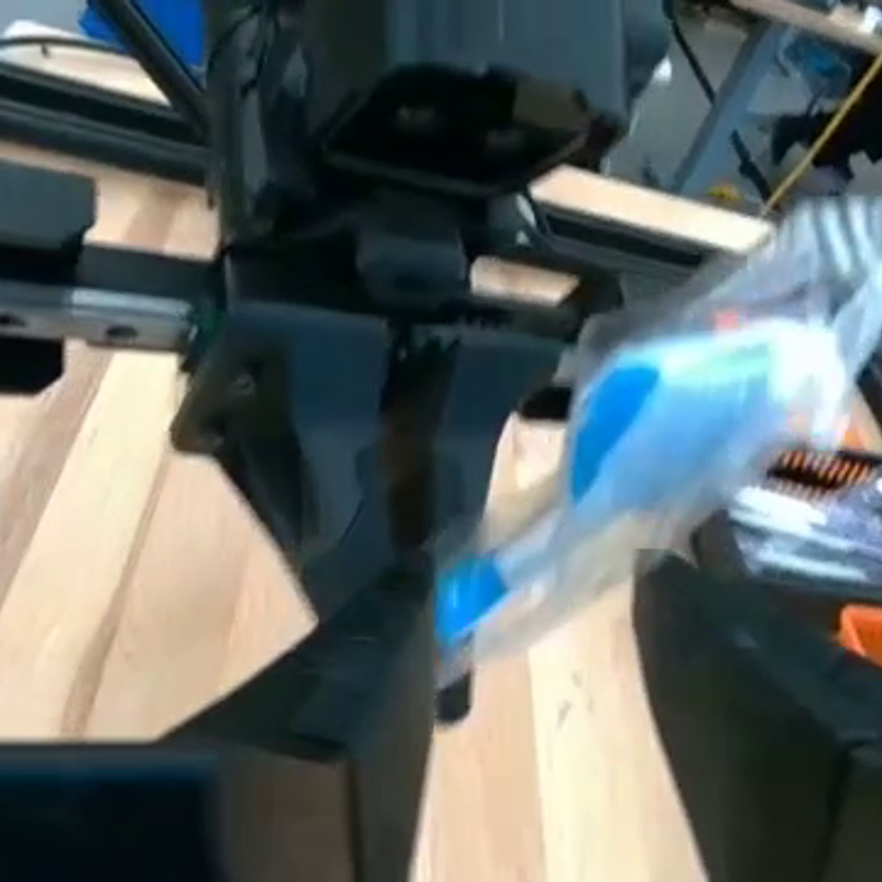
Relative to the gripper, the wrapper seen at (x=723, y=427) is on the right.
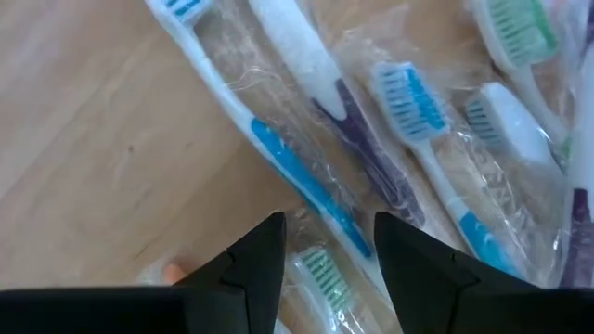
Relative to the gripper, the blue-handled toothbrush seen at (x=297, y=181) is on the left.
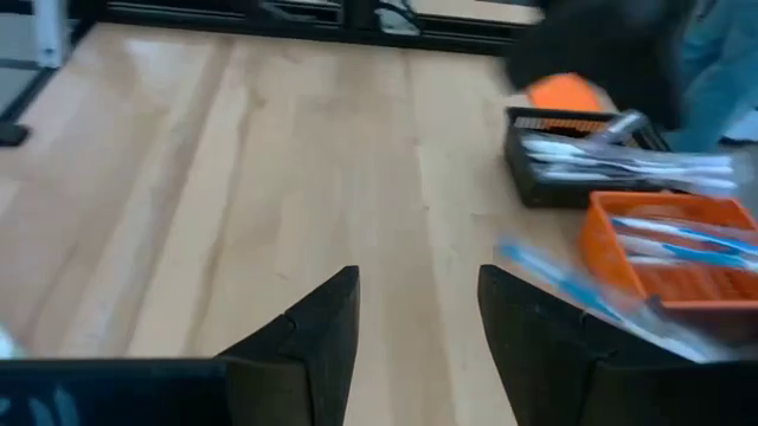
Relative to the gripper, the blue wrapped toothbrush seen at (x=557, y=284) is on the right.
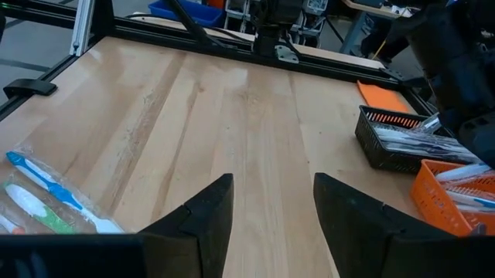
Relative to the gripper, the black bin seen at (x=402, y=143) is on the right.
